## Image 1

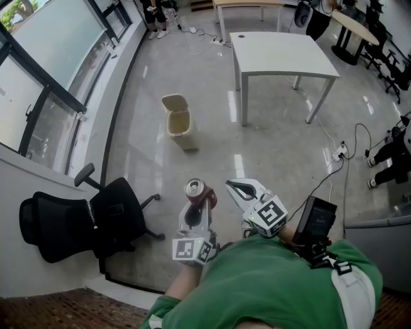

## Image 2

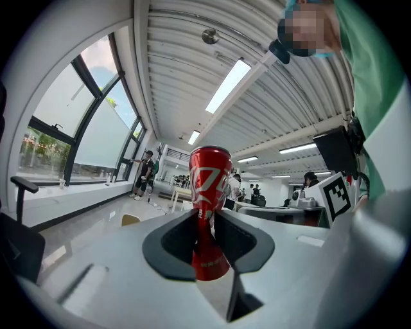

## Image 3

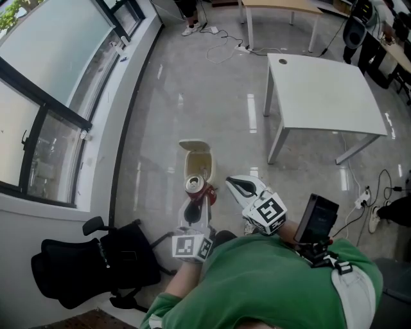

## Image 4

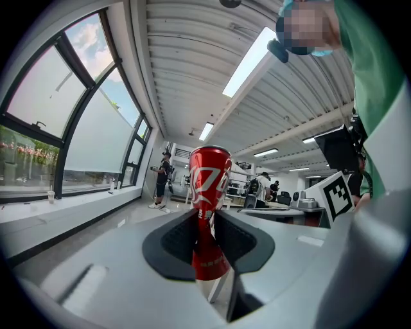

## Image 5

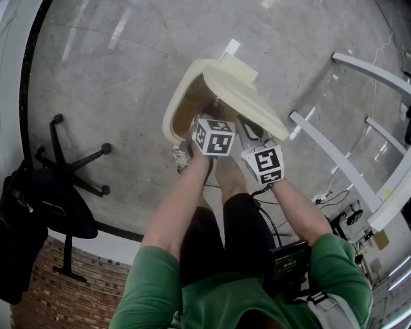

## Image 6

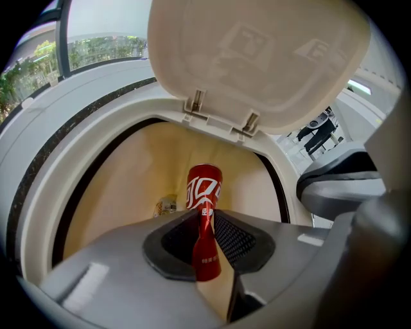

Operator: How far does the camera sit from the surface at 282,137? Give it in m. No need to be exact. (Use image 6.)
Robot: Roughly 0.6 meters from the viewpoint.
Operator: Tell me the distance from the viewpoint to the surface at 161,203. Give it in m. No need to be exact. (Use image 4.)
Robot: The surface at 161,203 sits about 2.8 meters away.
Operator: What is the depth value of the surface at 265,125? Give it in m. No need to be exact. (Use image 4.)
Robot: 2.4 meters or so.
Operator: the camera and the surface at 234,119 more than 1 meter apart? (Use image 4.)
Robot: yep
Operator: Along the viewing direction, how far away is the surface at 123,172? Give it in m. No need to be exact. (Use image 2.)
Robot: 2.7 meters or so.
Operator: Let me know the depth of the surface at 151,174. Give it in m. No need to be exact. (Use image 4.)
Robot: That's 3.1 meters.
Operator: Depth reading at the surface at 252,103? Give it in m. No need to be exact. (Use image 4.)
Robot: That's 1.8 meters.
